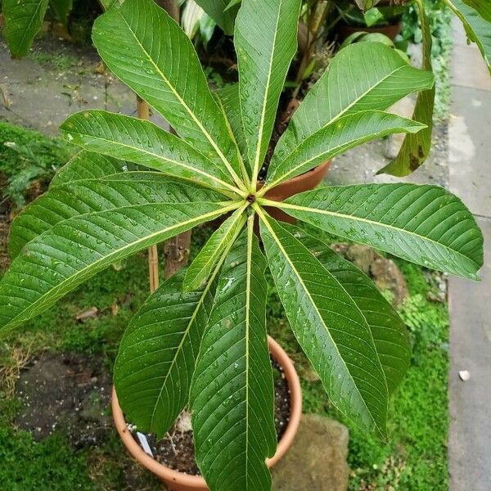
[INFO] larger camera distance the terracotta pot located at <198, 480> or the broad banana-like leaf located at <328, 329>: the terracotta pot
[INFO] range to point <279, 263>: 86.9 cm
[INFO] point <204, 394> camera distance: 86.0 cm
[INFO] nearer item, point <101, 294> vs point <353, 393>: point <353, 393>
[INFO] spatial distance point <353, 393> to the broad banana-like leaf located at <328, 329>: 6.8 cm
